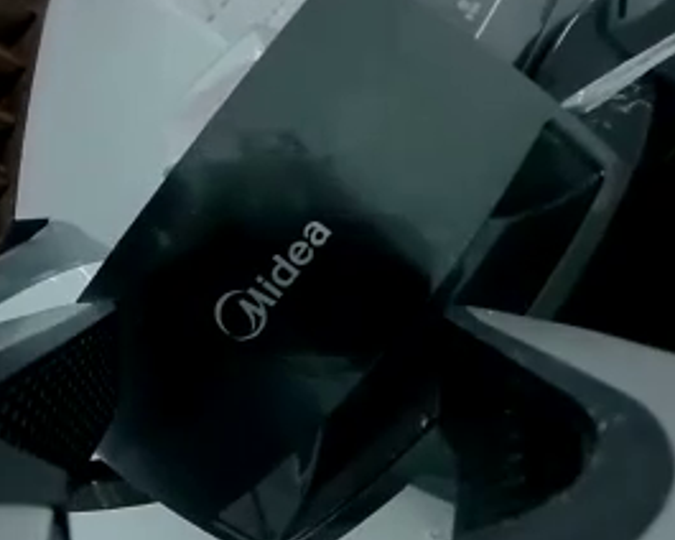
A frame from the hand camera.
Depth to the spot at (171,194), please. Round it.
10 centimetres

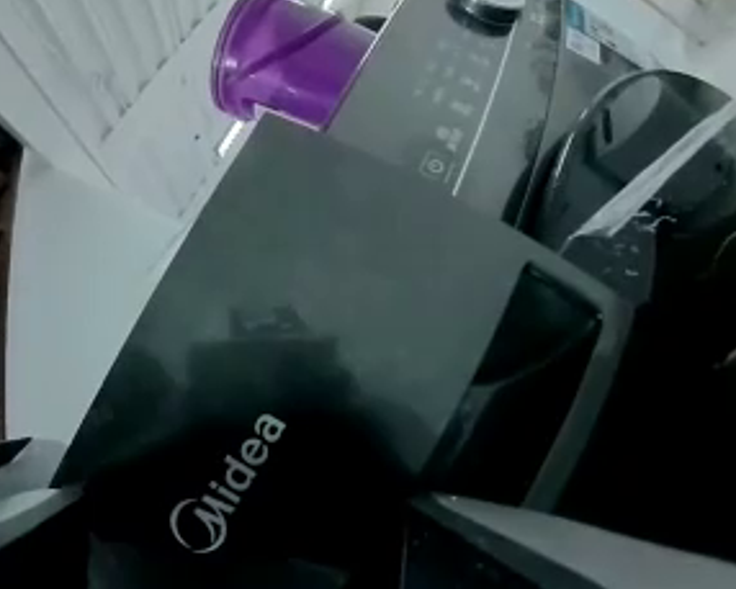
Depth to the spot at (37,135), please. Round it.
134 centimetres

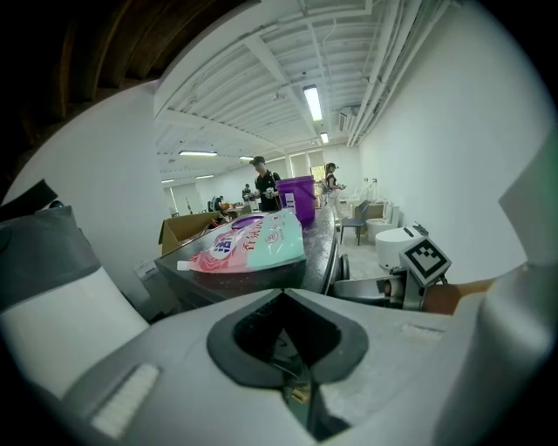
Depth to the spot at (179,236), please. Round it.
78 centimetres

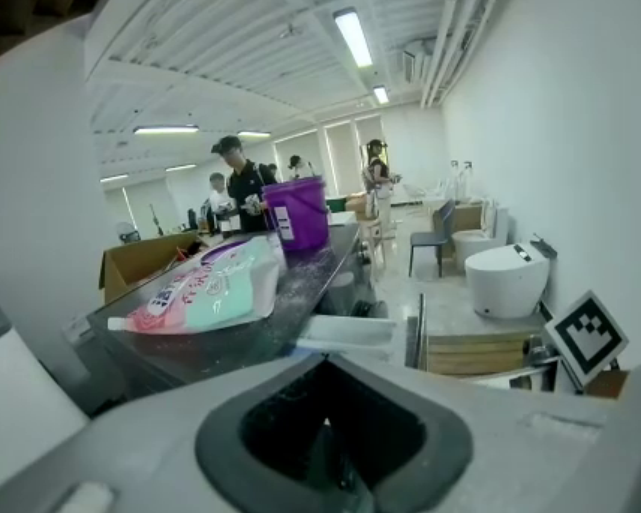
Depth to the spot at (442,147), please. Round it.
395 centimetres

